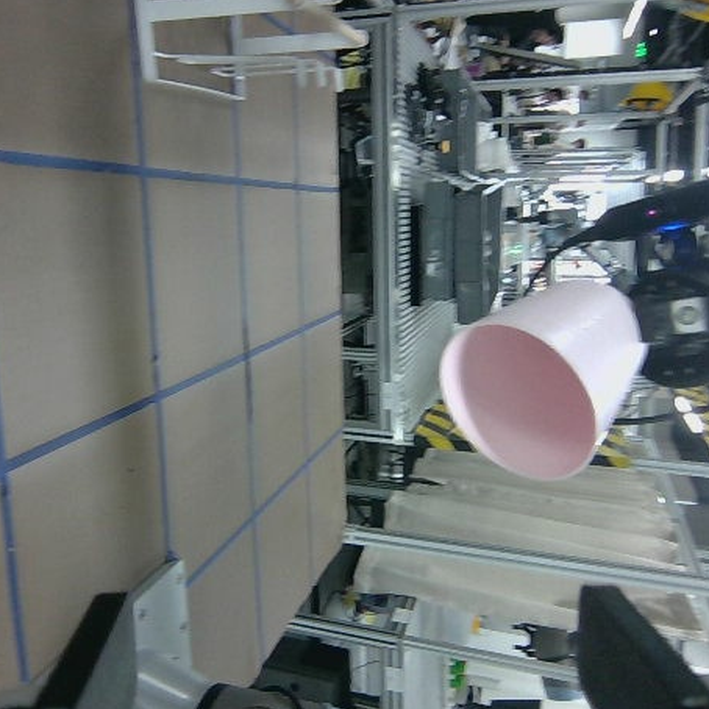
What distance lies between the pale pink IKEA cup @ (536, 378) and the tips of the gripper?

0.30 m

